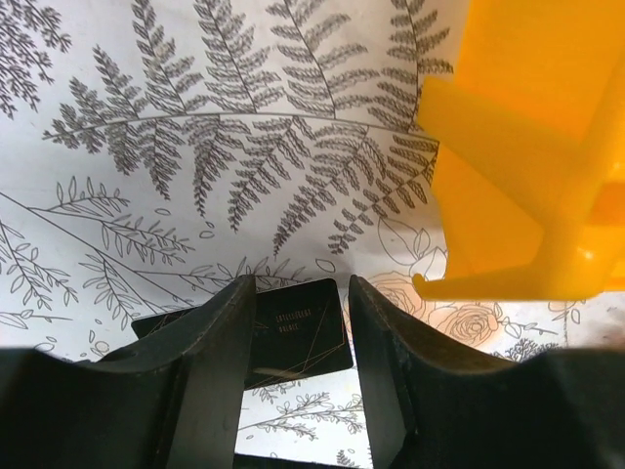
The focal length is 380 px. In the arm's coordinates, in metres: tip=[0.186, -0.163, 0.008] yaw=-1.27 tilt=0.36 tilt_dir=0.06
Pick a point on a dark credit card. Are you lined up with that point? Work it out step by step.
Dark credit card: at (300, 336)
Spot straight below the gripper: (299, 280)
Offset right in the image ≈ 0.000 m
Offset up in the image ≈ -0.027 m
Image right, in the arm's axes = (cos(yaw), sin(yaw)) = (cos(-1.27), sin(-1.27)) = (0.296, -0.955)
Image up, in the arm's axes = (-sin(yaw), cos(yaw)) = (0.955, 0.296)
Move = offset right * image right + offset up * image up = 0.000 * (0.296, -0.955) + (-0.027) * (0.955, 0.296) = (-0.026, -0.008) m
New position = tip + move = (0.186, -0.163) + (-0.026, -0.008) = (0.160, -0.171) m
Distance to move = sqrt((-0.026)^2 + (-0.008)^2) = 0.027 m
Lined up (within 0.02 m)? 0.027 >= 0.02, so no
